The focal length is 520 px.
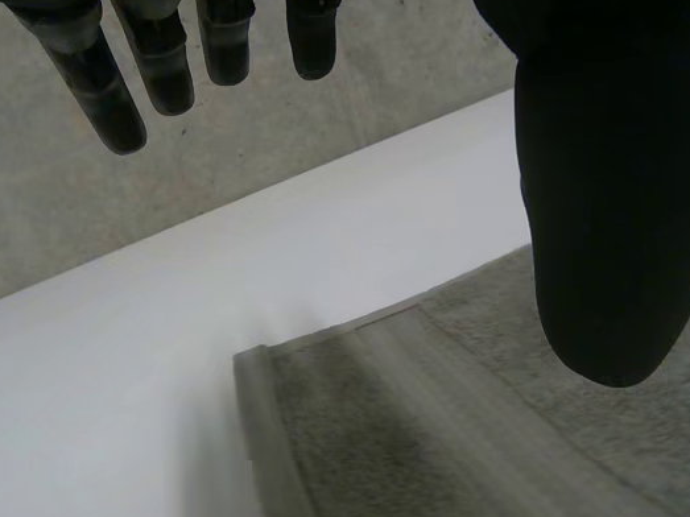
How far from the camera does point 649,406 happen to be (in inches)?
7.73

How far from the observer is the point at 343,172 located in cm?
61.9

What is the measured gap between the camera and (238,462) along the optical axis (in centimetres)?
23.1

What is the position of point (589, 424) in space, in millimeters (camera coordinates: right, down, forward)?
(93, 63, 197)

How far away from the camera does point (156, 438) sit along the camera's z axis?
265 mm

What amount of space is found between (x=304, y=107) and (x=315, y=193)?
0.140 metres

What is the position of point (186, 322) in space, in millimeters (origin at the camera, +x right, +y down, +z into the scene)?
(-118, 48, 381)

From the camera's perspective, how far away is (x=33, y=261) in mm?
602

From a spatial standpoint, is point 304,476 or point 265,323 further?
point 265,323

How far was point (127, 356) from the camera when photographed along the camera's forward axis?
361 mm

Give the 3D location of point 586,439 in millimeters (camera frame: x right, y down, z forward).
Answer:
(89, 67, 190)

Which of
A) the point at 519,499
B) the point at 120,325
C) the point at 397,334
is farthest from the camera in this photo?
the point at 120,325

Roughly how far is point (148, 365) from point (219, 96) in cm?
38.1

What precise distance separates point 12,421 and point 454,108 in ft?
2.029

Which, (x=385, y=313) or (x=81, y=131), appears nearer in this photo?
(x=385, y=313)

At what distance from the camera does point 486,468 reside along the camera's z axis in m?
0.191

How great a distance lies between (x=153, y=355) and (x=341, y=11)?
477mm

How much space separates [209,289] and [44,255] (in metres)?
0.306

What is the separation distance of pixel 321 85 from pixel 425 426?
521 mm

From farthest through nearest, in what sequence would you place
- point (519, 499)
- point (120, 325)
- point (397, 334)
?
point (120, 325), point (397, 334), point (519, 499)

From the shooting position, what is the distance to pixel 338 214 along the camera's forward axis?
489 mm

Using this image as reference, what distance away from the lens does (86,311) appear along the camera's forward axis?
0.470m
